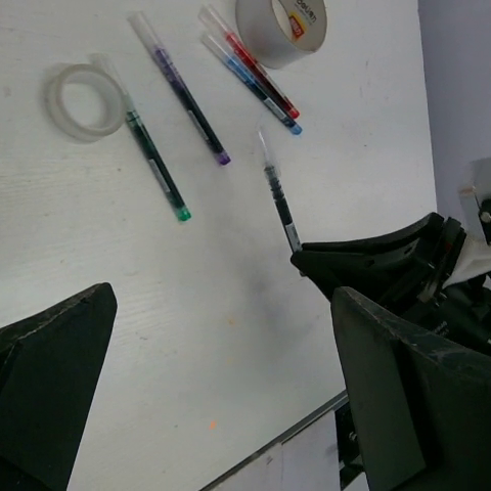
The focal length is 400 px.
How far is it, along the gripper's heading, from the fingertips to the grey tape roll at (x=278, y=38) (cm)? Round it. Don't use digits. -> thirty centimetres
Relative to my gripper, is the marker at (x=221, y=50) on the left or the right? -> left
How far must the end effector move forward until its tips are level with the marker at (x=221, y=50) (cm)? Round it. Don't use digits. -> thirty centimetres
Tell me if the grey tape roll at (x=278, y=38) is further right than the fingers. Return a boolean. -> true
